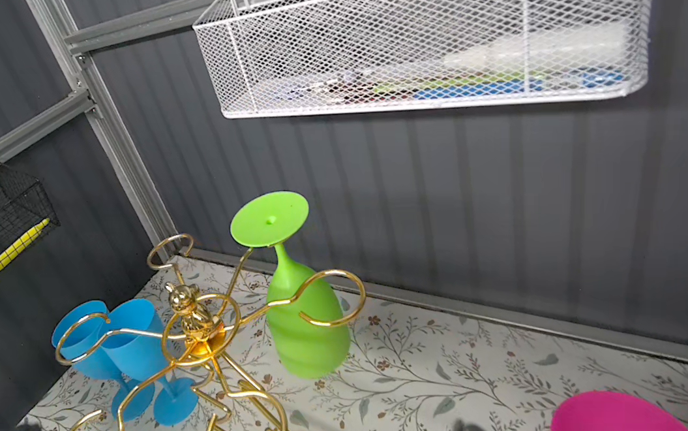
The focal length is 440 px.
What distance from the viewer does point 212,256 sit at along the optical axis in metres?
0.936

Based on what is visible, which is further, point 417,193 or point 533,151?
point 417,193

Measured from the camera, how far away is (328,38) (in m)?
0.423

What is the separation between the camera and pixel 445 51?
1.368 feet

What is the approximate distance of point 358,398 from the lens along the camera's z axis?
602 millimetres

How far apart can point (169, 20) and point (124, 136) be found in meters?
0.326

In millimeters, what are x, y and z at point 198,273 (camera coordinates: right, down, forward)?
(-307, 113, 878)

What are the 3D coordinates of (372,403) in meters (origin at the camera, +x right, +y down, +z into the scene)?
(0.029, 0.224, 0.593)

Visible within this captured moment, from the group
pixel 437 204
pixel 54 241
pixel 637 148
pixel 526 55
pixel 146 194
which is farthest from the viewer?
pixel 146 194

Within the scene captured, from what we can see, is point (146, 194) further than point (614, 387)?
Yes

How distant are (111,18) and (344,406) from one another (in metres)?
0.673

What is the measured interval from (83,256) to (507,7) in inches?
32.10

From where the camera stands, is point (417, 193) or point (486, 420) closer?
point (486, 420)

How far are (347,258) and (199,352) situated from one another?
1.535ft

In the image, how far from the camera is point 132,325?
0.590 metres

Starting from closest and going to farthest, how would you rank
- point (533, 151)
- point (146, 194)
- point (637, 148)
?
point (637, 148)
point (533, 151)
point (146, 194)

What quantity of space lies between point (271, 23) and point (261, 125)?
0.273 meters

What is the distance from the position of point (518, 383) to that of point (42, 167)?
810 mm

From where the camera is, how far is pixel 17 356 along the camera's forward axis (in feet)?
2.302

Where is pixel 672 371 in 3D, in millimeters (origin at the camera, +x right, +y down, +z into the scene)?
(340, 155, 570)

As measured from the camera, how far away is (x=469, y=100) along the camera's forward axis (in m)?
0.387

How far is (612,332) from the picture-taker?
2.037ft

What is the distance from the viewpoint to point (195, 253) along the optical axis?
96.4 centimetres
